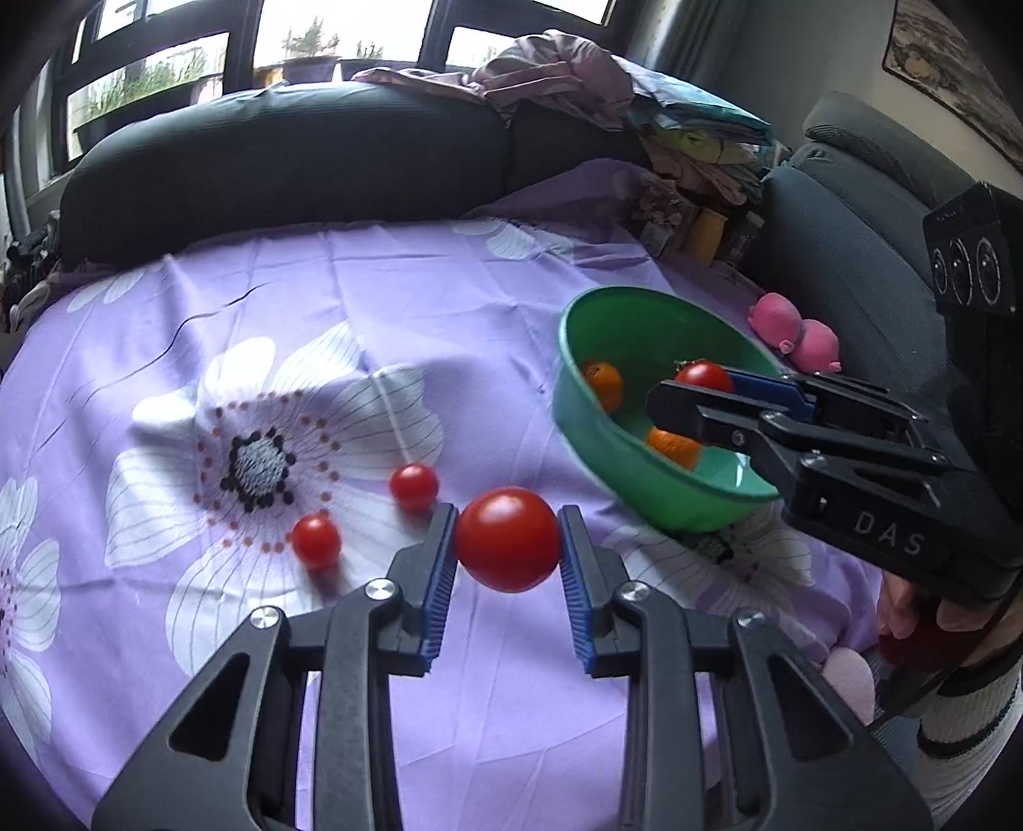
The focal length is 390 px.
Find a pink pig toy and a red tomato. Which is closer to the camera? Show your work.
Pink pig toy: pixel (775, 321), depth ≈ 49.7 cm
Red tomato: pixel (506, 535), depth ≈ 10.0 cm
Compare the depths: 10.0 < 49.7
Answer: red tomato
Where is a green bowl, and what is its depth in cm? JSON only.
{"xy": [640, 330], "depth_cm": 32.9}
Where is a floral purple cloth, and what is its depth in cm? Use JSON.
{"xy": [208, 396], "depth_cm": 19.5}
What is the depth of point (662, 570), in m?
0.190
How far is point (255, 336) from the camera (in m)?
0.268
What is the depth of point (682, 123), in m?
0.485
